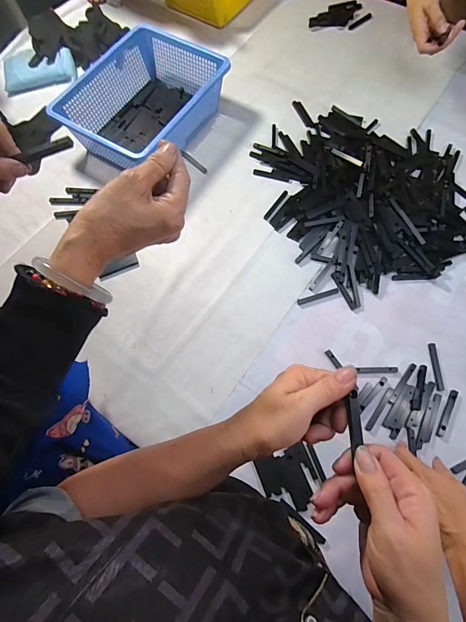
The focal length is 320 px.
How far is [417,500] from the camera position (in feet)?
0.750

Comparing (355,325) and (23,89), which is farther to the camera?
(23,89)

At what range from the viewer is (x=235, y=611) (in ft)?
0.637

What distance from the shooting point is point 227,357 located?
0.542 m

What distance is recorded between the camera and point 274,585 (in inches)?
8.77

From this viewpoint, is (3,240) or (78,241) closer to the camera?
(78,241)

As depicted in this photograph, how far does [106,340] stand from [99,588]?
0.421 m

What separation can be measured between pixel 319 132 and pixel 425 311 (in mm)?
444

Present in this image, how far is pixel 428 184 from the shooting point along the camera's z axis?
2.067 feet

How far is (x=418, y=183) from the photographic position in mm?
632

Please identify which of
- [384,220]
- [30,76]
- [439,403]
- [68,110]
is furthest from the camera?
[30,76]

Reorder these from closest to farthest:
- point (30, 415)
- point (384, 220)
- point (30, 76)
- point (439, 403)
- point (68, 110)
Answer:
1. point (30, 415)
2. point (439, 403)
3. point (384, 220)
4. point (68, 110)
5. point (30, 76)

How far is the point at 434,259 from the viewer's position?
57.1cm

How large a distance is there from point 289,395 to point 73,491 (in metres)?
0.213

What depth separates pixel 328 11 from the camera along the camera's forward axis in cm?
86.9

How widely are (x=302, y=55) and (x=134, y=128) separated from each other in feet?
1.577

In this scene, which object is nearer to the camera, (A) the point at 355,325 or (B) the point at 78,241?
(B) the point at 78,241

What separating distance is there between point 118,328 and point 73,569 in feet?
1.394

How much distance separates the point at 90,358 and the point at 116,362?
0.146ft

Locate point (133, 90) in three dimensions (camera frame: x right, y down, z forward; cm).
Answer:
(-24.2, -53.8, 77.8)

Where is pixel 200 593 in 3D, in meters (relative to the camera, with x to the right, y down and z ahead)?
(-0.019, 0.167, 0.189)

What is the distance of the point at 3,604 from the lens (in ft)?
0.489

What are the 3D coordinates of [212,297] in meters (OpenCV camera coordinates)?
(-0.036, -0.025, 0.579)
